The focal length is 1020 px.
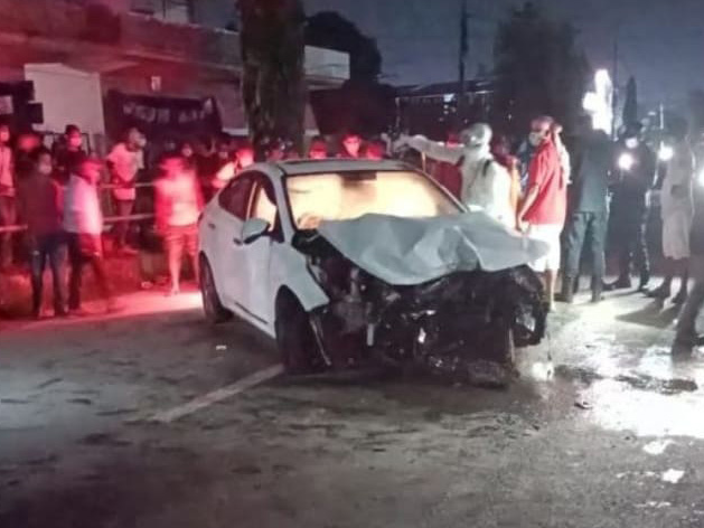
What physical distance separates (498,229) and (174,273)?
5186 mm

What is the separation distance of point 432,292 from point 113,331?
383 cm

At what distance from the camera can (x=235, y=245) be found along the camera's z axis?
897 cm

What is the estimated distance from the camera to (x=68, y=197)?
10.6 m

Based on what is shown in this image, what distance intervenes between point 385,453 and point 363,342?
1657 mm

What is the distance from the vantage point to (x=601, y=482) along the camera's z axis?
5.30 m

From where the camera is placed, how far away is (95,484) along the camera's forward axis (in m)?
5.51

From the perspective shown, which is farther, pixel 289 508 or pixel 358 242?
pixel 358 242

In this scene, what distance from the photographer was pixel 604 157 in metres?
10.8

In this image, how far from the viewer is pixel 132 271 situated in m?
12.7

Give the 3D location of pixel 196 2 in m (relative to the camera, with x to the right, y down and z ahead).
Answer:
(-3.81, -6.42, 25.30)

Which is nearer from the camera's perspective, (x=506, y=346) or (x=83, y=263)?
(x=506, y=346)

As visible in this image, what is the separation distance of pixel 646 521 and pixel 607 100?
37.1 m

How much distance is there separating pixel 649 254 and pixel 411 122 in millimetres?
27096

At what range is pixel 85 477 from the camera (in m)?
5.64

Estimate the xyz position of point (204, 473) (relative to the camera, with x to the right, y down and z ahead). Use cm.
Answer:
(-81, 115, 564)

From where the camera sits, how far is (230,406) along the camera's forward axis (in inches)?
277

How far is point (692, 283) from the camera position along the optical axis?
28.3ft

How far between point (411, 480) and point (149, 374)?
3.25 metres

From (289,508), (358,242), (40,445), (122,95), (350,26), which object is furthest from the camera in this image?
(350,26)

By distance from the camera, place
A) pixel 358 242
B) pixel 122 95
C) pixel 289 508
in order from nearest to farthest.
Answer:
pixel 289 508
pixel 358 242
pixel 122 95

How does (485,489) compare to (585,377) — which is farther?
(585,377)

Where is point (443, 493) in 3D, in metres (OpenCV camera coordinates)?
(0.47, 1.18, 5.21)
